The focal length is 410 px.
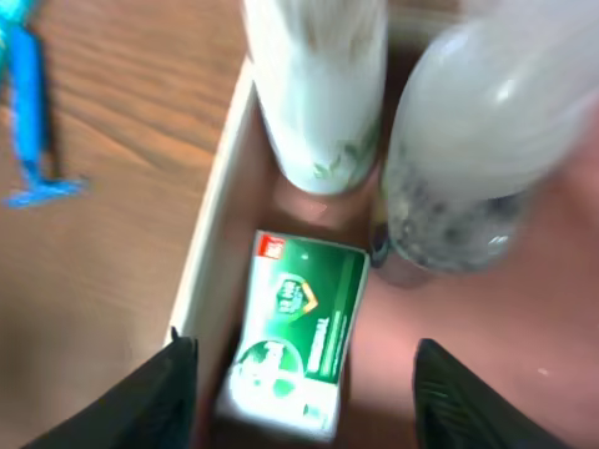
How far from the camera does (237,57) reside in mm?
248

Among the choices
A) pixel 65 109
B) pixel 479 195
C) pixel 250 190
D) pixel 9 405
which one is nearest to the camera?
pixel 479 195

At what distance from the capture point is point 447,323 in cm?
20.6

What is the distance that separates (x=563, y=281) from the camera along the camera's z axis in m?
0.205

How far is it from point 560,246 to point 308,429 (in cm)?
15.7

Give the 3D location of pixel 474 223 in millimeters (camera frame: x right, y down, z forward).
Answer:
(50, 0, 114)

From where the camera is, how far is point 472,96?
0.085 metres

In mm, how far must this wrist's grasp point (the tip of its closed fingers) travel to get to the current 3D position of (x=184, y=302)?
52

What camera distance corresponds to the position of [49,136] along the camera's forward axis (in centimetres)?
24.8

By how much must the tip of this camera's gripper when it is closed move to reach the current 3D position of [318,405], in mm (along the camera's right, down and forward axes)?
(8, 45, 83)

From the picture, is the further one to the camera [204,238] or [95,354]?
[95,354]

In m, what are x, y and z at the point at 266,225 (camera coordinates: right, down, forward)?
(-0.018, 0.000, 0.222)

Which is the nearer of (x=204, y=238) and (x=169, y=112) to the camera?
(x=204, y=238)

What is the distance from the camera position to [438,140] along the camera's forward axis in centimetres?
9.7

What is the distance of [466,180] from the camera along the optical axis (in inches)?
4.00

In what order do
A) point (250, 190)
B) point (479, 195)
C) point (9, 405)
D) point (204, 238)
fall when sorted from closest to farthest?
point (479, 195) → point (204, 238) → point (250, 190) → point (9, 405)

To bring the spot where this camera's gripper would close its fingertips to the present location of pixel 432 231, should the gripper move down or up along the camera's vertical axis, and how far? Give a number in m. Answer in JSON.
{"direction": "up", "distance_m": 0.032}

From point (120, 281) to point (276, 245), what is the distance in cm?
9.8

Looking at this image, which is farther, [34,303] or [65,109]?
[65,109]

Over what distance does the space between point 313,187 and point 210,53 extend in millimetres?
129

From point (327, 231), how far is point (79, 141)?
0.527 ft

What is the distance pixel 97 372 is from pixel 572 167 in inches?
10.95

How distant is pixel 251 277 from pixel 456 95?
12.9 centimetres

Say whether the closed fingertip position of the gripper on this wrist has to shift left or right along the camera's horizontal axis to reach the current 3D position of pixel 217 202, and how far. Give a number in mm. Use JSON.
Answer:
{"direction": "left", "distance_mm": 28}

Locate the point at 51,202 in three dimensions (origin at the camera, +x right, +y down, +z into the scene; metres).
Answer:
(-0.146, -0.013, 0.239)

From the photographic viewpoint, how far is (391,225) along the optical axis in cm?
12.6

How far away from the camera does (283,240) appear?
0.192 meters
